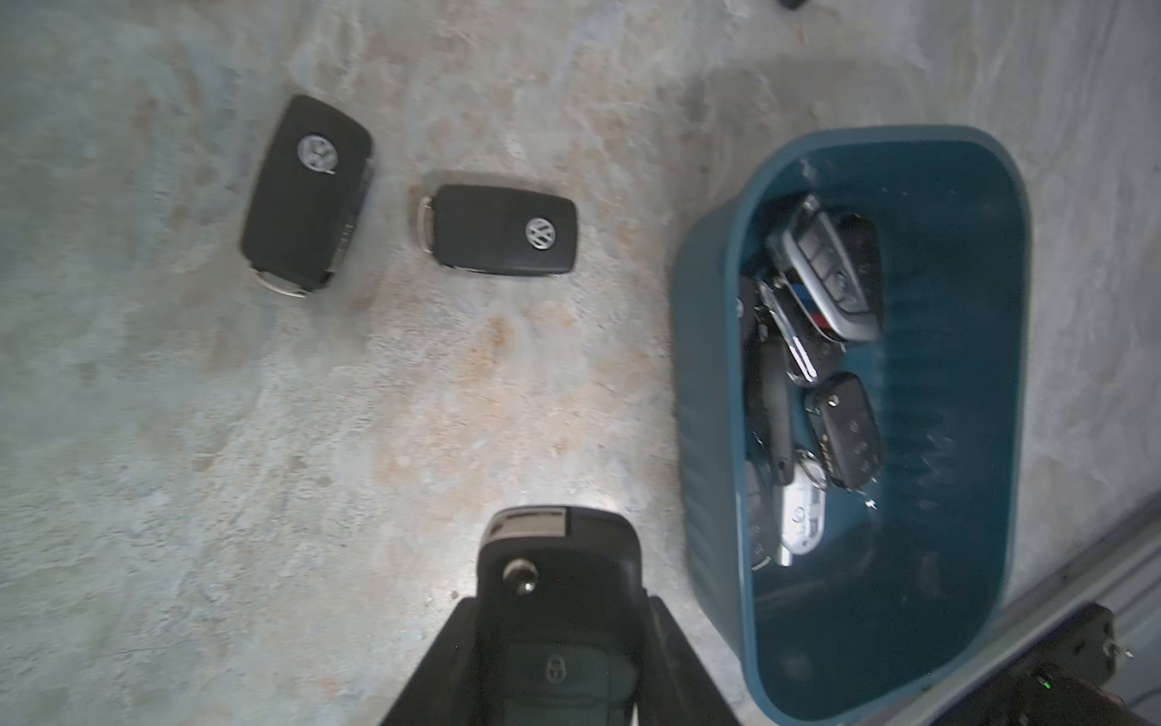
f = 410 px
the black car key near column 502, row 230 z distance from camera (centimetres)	17.1
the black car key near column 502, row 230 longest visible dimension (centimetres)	6.9
